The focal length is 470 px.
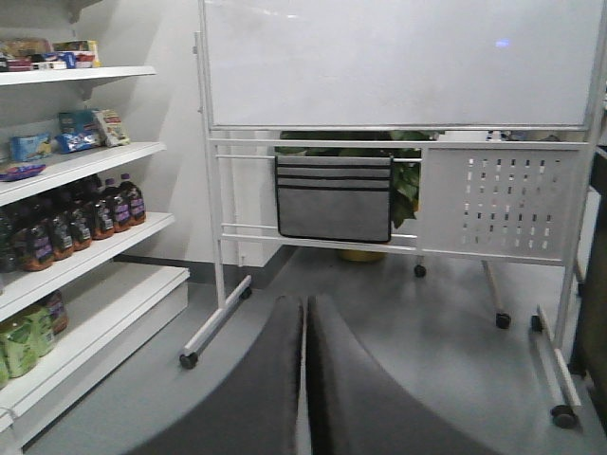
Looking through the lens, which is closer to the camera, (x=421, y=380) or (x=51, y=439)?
(x=51, y=439)

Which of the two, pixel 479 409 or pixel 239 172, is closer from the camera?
pixel 479 409

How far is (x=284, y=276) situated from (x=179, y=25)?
1232 mm

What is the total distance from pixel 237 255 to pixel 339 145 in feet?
2.946

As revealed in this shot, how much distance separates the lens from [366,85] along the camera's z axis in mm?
1444

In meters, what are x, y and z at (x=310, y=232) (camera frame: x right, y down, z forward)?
(0.034, 0.067, 1.652)

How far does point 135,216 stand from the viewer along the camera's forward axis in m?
1.825

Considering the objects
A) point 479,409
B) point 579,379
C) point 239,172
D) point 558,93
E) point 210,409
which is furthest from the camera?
point 239,172

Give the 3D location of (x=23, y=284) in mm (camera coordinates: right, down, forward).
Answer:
(-812, 208, 1388)

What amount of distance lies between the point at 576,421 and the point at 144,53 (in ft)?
6.627

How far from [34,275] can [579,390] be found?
1.749m

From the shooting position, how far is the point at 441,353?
5.619 ft

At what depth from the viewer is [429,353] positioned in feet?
5.629

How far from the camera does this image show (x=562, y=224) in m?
1.425

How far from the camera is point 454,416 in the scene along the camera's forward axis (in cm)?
141.6

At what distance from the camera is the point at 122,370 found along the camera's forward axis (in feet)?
5.489

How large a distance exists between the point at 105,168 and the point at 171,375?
746mm

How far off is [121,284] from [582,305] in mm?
1692

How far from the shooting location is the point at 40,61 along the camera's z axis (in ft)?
4.807

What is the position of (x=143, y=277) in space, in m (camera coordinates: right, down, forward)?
(-0.666, 0.270, 2.001)

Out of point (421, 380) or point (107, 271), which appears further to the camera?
point (107, 271)

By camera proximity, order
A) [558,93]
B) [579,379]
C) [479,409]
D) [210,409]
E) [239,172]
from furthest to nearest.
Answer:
1. [239,172]
2. [579,379]
3. [479,409]
4. [558,93]
5. [210,409]

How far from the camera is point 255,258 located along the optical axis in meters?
2.178
